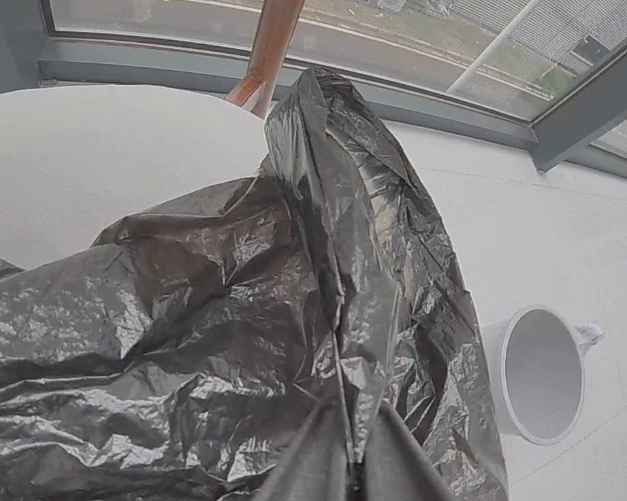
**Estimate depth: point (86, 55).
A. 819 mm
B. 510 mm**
B

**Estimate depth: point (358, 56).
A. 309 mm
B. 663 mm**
B

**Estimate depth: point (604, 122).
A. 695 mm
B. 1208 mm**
A

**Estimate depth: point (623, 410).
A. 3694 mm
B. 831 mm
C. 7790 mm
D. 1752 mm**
B

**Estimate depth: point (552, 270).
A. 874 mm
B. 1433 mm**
A

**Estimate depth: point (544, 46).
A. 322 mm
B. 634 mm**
B

